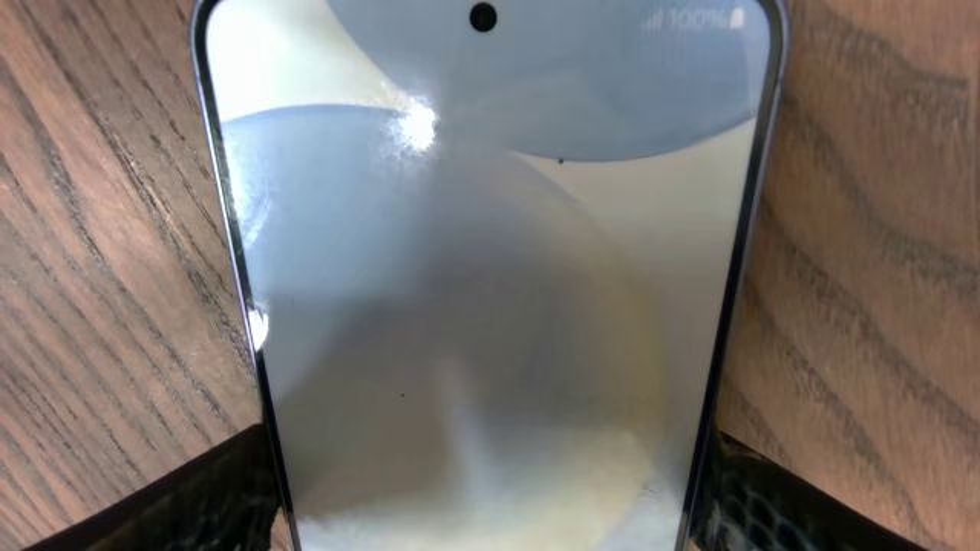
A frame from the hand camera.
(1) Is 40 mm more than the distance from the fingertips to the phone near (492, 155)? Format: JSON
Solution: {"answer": false}
